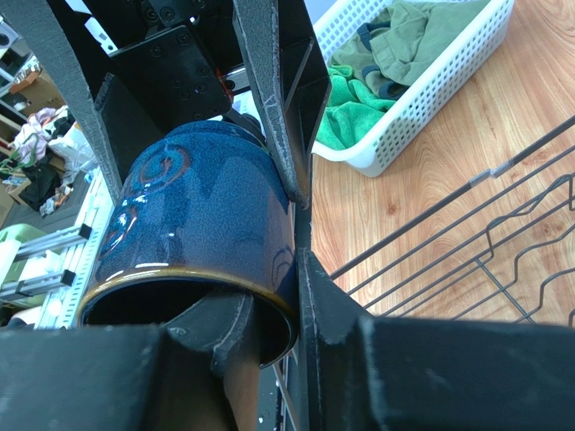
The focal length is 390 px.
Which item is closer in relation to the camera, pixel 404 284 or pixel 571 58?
pixel 404 284

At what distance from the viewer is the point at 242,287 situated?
0.099m

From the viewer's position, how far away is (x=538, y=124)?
18.12 inches

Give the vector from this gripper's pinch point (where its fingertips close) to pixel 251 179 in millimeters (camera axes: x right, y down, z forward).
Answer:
(-7, -28, -26)

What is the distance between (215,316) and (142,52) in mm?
144

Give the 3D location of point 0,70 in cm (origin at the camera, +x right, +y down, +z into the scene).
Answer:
(-294.1, -149.0, 384.1)

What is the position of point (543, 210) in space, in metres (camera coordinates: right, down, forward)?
(0.269, -0.005, 0.410)

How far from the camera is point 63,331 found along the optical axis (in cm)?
3.4

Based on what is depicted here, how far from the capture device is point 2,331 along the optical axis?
34mm

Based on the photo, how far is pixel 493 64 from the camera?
0.536 m

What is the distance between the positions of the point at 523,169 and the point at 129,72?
432mm

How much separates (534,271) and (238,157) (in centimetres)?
37.4

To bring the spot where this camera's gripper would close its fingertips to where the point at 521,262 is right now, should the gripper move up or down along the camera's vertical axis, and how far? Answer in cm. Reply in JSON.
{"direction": "down", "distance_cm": 3.1}

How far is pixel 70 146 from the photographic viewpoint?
280.1 centimetres

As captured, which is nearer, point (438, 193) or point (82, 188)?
point (438, 193)

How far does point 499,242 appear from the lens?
41.5 cm

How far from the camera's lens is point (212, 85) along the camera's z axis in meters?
0.190

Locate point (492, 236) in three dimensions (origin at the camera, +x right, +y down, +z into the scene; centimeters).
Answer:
(22.2, 2.3, 42.3)

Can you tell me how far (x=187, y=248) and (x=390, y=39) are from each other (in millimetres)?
582

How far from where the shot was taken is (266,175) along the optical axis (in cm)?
13.3

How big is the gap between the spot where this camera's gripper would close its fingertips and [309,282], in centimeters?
4.5

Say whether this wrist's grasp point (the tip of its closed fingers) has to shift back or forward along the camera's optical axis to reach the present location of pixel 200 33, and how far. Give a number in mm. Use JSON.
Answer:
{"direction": "forward", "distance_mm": 31}

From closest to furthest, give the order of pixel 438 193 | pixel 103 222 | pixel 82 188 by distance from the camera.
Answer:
pixel 438 193
pixel 103 222
pixel 82 188

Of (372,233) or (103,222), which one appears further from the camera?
(103,222)

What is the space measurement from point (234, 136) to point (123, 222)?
5.2cm

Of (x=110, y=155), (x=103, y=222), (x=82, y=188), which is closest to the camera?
(x=110, y=155)

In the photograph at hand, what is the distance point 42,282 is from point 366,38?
808mm
